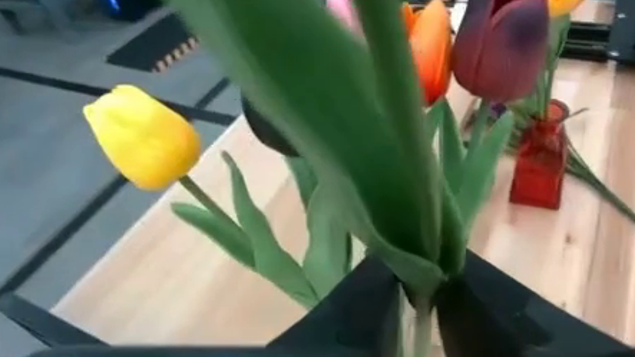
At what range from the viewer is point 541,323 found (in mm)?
61

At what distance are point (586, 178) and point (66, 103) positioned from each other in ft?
8.633

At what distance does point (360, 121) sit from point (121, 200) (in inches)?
78.73

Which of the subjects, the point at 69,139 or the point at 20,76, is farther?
the point at 20,76

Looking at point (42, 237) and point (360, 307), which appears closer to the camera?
point (360, 307)

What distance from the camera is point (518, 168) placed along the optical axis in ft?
1.485

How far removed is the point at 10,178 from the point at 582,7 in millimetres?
2309

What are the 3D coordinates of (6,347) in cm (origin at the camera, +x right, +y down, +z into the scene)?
(-95.0, 52.2, 155.3)

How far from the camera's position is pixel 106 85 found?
2602mm

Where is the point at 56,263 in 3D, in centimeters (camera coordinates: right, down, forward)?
(-91.5, 30.0, 176.3)

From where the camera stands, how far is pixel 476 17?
0.548 feet

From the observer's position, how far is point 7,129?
98.15 inches

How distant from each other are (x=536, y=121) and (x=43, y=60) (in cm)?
318.5

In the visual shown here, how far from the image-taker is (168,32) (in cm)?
290.6

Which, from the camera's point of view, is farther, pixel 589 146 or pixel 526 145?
pixel 589 146

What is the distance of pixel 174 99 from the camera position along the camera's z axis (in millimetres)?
2365

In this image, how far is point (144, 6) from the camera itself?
10.223ft

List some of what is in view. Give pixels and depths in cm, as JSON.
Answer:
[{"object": "tulip stems", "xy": [419, 224], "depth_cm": 8.9}]
